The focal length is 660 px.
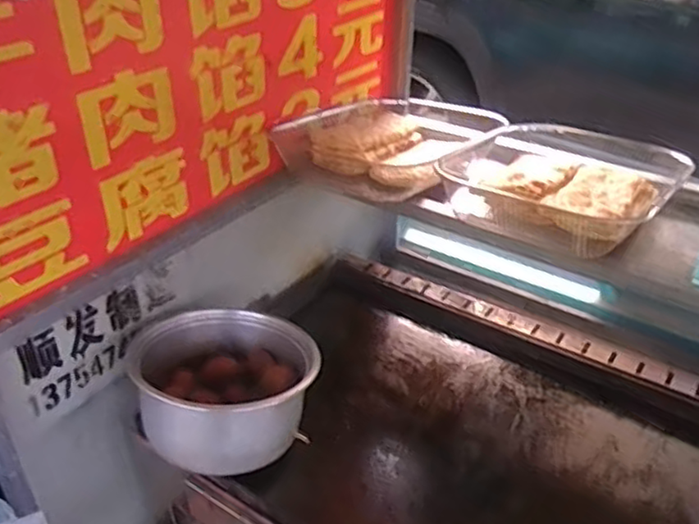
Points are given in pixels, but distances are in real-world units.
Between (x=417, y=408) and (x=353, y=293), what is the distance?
29.2 cm

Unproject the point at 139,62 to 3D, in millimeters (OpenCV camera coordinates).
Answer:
(-249, -235, 770)

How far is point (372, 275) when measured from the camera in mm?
1219

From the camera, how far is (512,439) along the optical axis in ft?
2.999

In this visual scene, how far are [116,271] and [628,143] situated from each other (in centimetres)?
77.5

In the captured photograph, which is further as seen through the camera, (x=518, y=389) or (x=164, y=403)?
(x=518, y=389)

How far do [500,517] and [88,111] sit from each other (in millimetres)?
684

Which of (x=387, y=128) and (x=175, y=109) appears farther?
(x=387, y=128)

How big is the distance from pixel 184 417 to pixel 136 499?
0.348m

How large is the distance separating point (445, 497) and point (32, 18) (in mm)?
716

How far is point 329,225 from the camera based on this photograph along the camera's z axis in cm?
117.7

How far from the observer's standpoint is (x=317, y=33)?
1.030 m

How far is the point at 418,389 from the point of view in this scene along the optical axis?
100.5 centimetres

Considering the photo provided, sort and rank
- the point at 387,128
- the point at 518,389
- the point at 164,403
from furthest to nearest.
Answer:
the point at 387,128 > the point at 518,389 > the point at 164,403

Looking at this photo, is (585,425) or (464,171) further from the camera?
(464,171)

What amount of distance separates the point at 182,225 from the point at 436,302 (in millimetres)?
475

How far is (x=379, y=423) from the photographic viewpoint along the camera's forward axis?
930 millimetres

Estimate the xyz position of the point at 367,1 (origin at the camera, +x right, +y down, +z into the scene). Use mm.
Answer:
(29, -432, 1108)

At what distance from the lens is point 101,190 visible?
78.2 centimetres

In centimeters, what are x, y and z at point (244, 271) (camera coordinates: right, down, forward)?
(-17.0, 1.5, 105.8)

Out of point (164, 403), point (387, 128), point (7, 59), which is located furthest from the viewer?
point (387, 128)

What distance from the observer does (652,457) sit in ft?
2.934

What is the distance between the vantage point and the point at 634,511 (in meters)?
0.821
